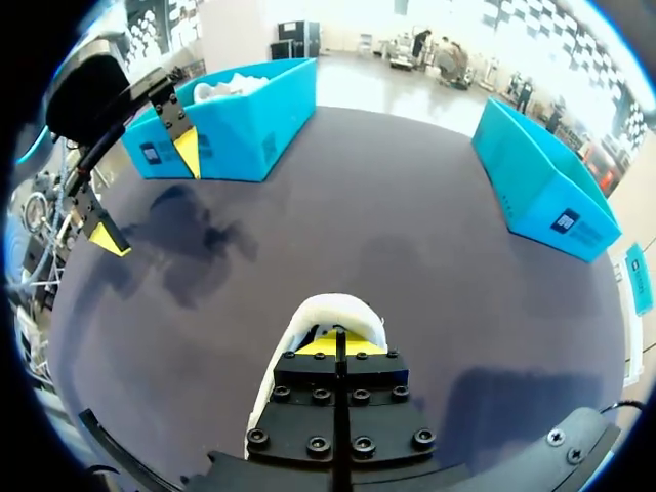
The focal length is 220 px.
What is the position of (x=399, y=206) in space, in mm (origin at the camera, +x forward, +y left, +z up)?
(289, -79, 64)

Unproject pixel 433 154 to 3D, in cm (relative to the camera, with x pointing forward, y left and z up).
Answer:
(37.3, -18.1, 19.6)

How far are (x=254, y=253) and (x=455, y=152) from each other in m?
0.442

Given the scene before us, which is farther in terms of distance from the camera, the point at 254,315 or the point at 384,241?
the point at 384,241

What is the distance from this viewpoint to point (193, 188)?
11.82 inches

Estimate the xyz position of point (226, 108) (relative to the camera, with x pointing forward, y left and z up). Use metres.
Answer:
(0.196, 0.145, 0.180)

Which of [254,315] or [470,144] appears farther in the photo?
[470,144]

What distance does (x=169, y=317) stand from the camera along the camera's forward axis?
0.191 meters

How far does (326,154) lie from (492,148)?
0.342 m

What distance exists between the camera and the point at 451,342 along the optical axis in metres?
0.196

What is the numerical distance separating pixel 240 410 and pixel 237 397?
0.015m

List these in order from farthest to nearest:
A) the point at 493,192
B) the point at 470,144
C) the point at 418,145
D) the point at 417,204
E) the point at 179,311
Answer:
the point at 470,144, the point at 418,145, the point at 493,192, the point at 417,204, the point at 179,311

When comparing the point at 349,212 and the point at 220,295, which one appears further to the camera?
the point at 349,212

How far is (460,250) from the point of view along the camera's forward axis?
257 mm

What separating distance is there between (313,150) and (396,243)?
0.752 ft

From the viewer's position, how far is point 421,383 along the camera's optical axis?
17.4cm

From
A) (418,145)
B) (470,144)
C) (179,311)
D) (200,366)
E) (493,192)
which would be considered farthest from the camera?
(470,144)

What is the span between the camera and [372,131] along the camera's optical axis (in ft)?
1.314

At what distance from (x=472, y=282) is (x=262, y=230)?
27.2cm

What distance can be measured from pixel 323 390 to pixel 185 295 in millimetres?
233

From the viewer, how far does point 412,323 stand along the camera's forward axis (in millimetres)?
208

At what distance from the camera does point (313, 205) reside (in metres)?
0.283

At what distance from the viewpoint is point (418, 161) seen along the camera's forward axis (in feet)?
1.158
